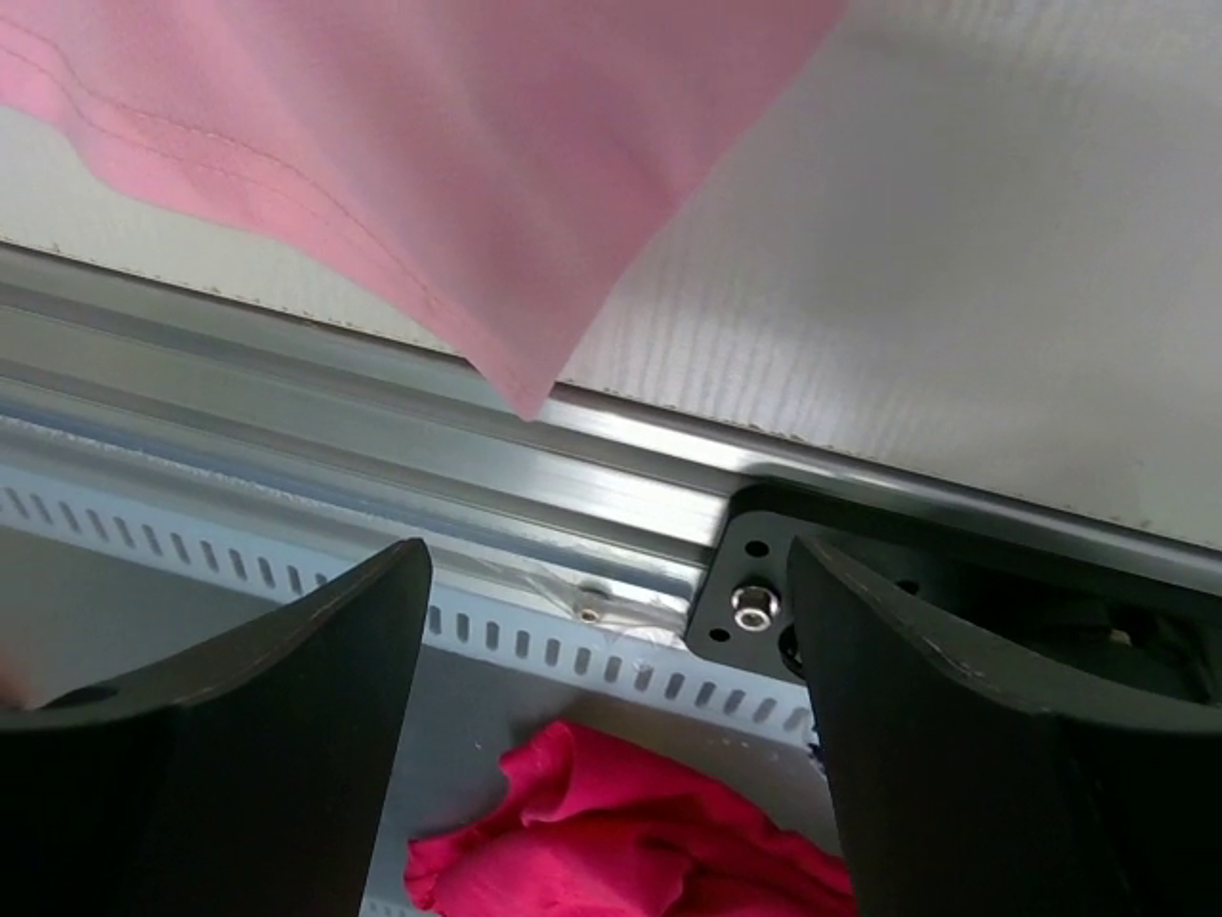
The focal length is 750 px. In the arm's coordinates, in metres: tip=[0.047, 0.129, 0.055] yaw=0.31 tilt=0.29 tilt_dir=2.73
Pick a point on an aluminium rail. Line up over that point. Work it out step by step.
Aluminium rail: pixel (287, 411)
Where the gripper would land: (651, 413)
Offset right in the picture ≈ -0.105 m
Offset up in the picture ≈ -0.015 m
Picture right, in the arm's axes = (cos(yaw), sin(yaw)) = (cos(0.31), sin(0.31)) = (0.952, 0.305)
Picture up, in the arm's axes = (-sin(yaw), cos(yaw)) = (-0.305, 0.952)
Move = offset right · picture right + offset up · picture up = -0.105 · (0.952, 0.305) + (-0.015) · (-0.305, 0.952) = (-0.095, -0.046) m
Goal = tip + move = (0.047, 0.129) + (-0.095, -0.046) = (-0.048, 0.083) m
Length of the move = √((-0.095)² + (-0.046)²) = 0.106 m
Already lined up (within 0.02 m)? 0.106 ≥ 0.02, so no
